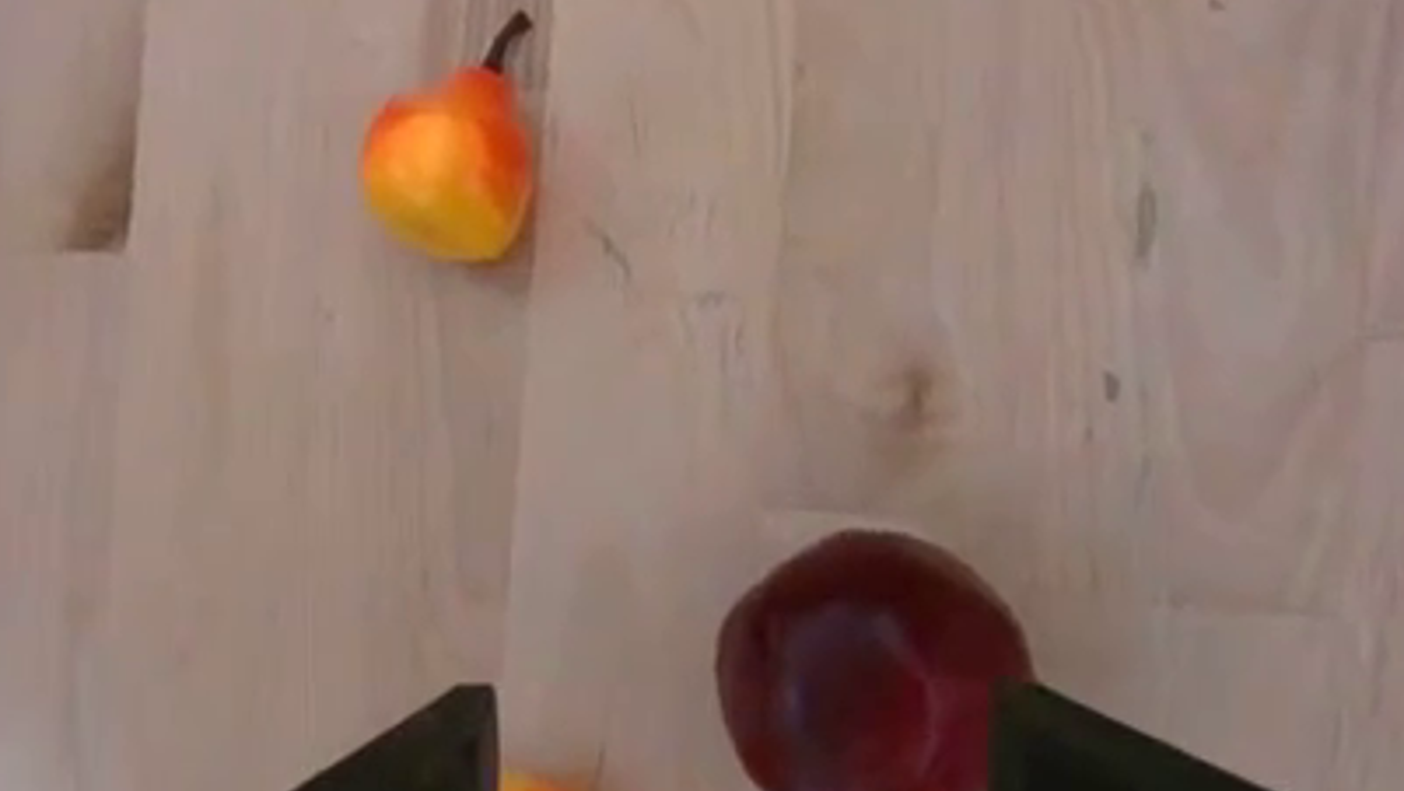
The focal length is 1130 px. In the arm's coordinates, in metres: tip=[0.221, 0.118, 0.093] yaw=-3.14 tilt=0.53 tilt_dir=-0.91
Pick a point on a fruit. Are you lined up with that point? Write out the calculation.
Fruit: at (870, 638)
Where the gripper would land: (830, 689)
Offset right in the image ≈ 0.005 m
Offset up in the image ≈ 0.007 m
Image right, in the arm's axes = (cos(yaw), sin(yaw)) = (cos(-3.14), sin(-3.14)) = (-1.000, -0.002)
Image up, in the arm's axes = (-sin(yaw), cos(yaw)) = (0.002, -1.000)
Move = offset right * image right + offset up * image up = 0.005 * (-1.000, -0.002) + 0.007 * (0.002, -1.000) = (-0.005, -0.007) m
Target = tip + move = (0.221, 0.118) + (-0.005, -0.007) = (0.216, 0.111) m
Length of the move = sqrt((-0.005)^2 + (-0.007)^2) = 0.009 m
Lined up (within 0.02 m)? 0.009 < 0.02, so yes
